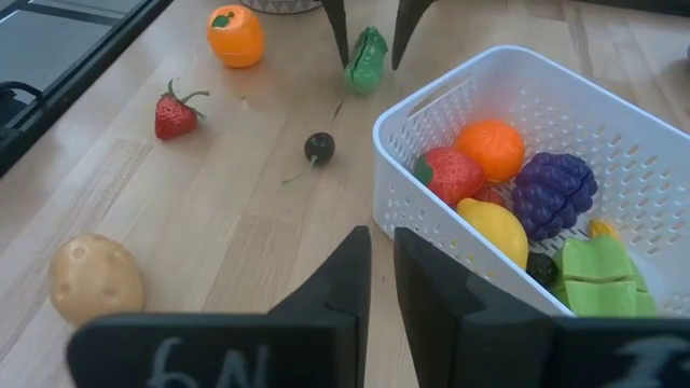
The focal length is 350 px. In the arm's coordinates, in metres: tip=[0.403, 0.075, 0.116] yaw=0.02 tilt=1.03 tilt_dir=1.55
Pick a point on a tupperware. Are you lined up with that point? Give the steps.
Tupperware: at (450, 138)
Spot straight below the gripper: (348, 352)
Gap right in the image ≈ 0.078 m
Gap up in the image ≈ 0.146 m
Image right, in the arm's axes = (cos(yaw), sin(yaw)) = (cos(0.02), sin(0.02)) = (1.000, 0.020)
Image up, in the arm's axes = (-sin(yaw), cos(yaw)) = (-0.020, 1.000)
Move = gap right * image right + gap up * image up = 0.078 * (1.000, 0.020) + 0.146 * (-0.020, 1.000) = (0.075, 0.148) m
Goal = tip + move = (0.403, 0.075) + (0.075, 0.148) = (0.478, 0.223) m
Length of the move = sqrt(0.075^2 + 0.148^2) = 0.166 m
Lined up (within 0.02 m)? 0.166 >= 0.02, so no
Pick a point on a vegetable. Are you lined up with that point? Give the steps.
Vegetable: at (367, 56)
Spot straight below the gripper: (348, 352)
Gap right in the image ≈ 0.016 m
Gap up in the image ≈ 0.242 m
Image right, in the arm's axes = (cos(yaw), sin(yaw)) = (cos(0.02), sin(0.02)) = (1.000, 0.020)
Image up, in the arm's axes = (-sin(yaw), cos(yaw)) = (-0.020, 1.000)
Move = gap right * image right + gap up * image up = 0.016 * (1.000, 0.020) + 0.242 * (-0.020, 1.000) = (0.011, 0.242) m
Goal = tip + move = (0.403, 0.075) + (0.011, 0.242) = (0.414, 0.317) m
Length of the move = sqrt(0.011^2 + 0.242^2) = 0.242 m
Lined up (within 0.02 m)? 0.242 >= 0.02, so no
